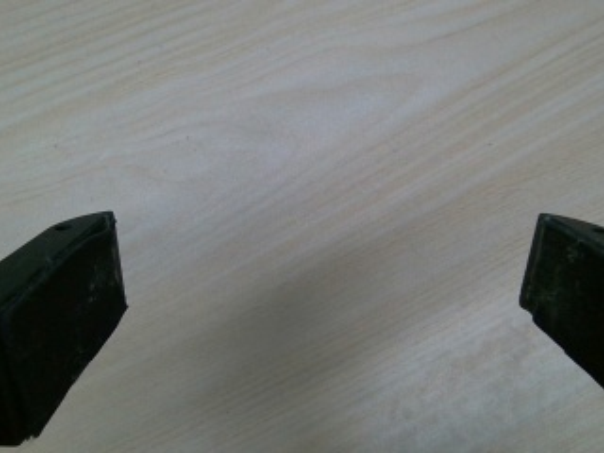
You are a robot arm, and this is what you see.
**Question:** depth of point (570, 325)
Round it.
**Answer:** 8 centimetres

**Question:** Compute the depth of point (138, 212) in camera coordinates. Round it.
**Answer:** 16 centimetres

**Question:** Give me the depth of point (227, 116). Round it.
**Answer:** 17 centimetres

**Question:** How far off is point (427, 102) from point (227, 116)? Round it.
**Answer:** 8 centimetres

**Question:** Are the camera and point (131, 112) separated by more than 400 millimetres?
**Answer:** No

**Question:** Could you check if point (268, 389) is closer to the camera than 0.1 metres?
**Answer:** No

